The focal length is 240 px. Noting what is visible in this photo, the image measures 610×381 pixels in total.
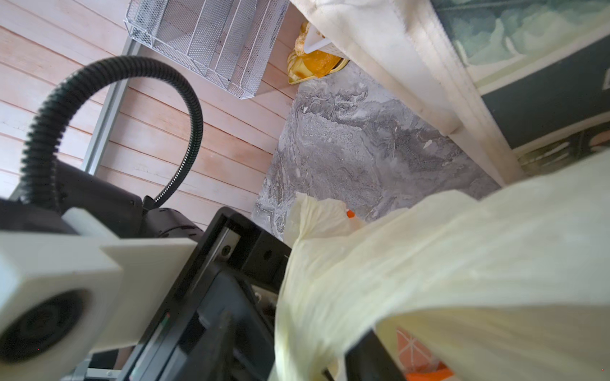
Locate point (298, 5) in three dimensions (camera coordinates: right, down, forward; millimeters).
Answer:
(-5, -133, 180)

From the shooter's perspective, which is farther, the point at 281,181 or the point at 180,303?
the point at 281,181

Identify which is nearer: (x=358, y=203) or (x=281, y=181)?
(x=358, y=203)

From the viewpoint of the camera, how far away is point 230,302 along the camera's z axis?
0.103 metres

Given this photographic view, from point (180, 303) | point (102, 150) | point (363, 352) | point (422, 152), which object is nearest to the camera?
point (363, 352)

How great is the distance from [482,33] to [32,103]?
814 millimetres

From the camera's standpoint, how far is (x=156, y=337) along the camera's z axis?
0.109 meters

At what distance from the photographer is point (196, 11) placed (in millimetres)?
590

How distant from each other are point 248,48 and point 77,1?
39.4 centimetres

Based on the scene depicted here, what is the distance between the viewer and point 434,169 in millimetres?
312

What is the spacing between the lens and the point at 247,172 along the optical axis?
769 millimetres

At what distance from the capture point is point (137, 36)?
0.503 metres

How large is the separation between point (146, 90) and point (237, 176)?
329 millimetres

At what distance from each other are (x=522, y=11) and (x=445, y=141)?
0.213m

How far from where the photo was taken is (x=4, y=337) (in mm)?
52

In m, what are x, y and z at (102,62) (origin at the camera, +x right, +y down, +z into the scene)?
(-0.077, -0.045, 0.084)

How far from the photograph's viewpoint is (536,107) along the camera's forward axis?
147mm

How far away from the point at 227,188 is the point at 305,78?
389 millimetres

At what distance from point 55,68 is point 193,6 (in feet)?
1.153

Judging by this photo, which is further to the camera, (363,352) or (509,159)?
(509,159)

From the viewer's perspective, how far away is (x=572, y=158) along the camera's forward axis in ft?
0.603

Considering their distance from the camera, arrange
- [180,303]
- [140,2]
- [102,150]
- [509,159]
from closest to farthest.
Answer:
[180,303], [509,159], [140,2], [102,150]

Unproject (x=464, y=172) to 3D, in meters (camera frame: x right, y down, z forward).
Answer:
(0.175, -0.020, 0.283)
